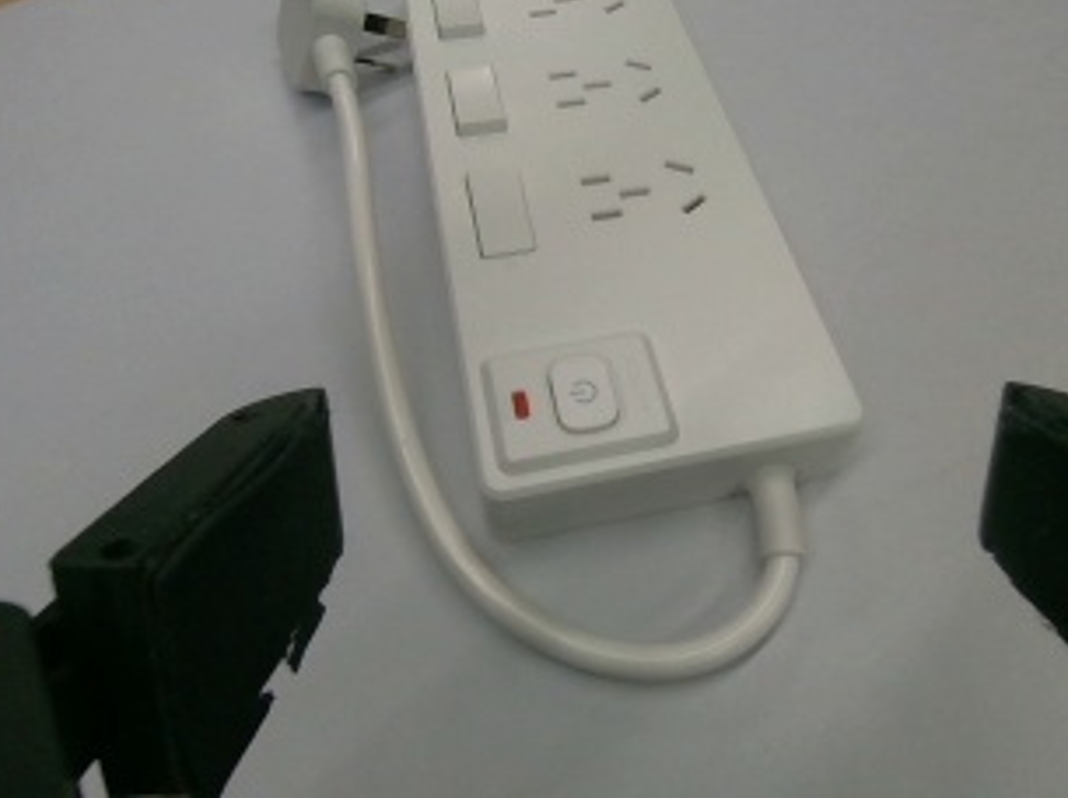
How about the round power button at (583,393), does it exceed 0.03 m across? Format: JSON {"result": false}
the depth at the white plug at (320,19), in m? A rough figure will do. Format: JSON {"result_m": 0.23}
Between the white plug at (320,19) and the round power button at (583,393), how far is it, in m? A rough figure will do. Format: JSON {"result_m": 0.15}
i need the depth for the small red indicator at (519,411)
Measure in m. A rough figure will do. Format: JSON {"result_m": 0.16}
